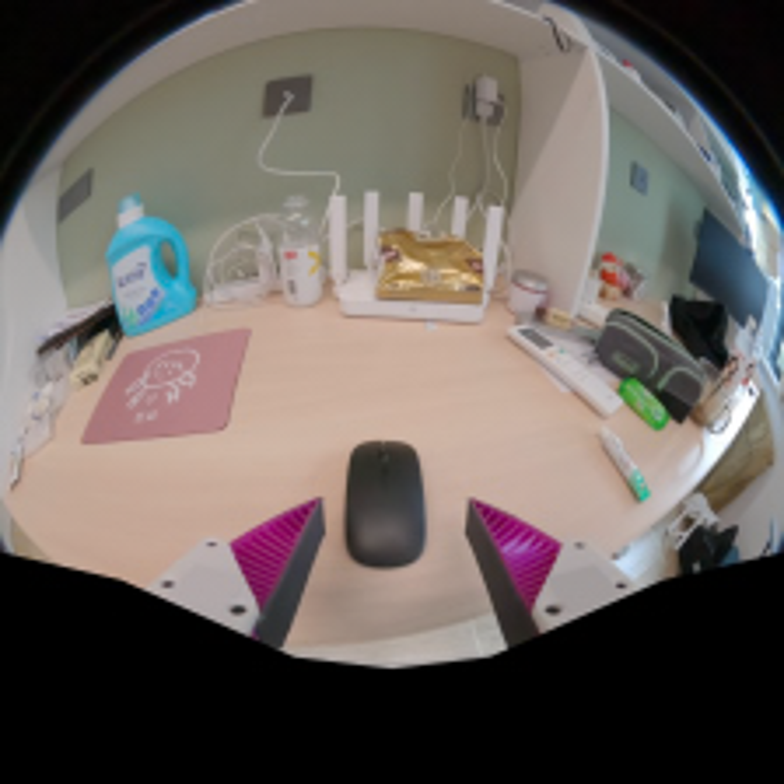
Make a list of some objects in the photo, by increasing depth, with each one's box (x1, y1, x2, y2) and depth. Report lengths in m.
1. black computer mouse: [346, 441, 424, 567], 0.223 m
2. white green marker: [598, 427, 651, 500], 0.261 m
3. green plastic object: [620, 378, 668, 430], 0.323 m
4. pink mouse pad: [84, 329, 252, 444], 0.323 m
5. white remote control: [508, 326, 623, 416], 0.327 m
6. gold foil package: [374, 228, 483, 304], 0.410 m
7. clear plastic bottle: [280, 196, 322, 304], 0.412 m
8. small glass jar: [508, 270, 550, 326], 0.448 m
9. white wifi router: [329, 192, 504, 322], 0.463 m

